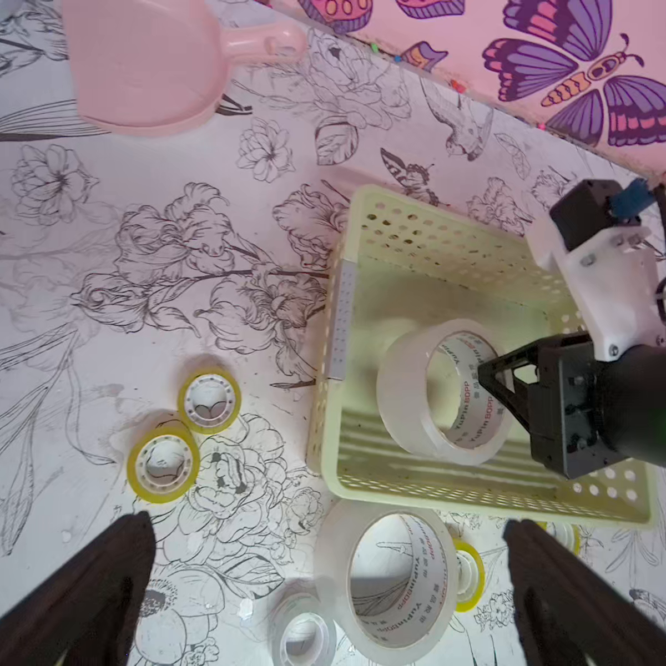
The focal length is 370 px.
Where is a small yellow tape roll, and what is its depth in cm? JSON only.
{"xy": [163, 459], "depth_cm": 27.0}
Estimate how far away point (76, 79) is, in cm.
31.2
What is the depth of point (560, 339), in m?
0.220
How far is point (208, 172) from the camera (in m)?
0.335
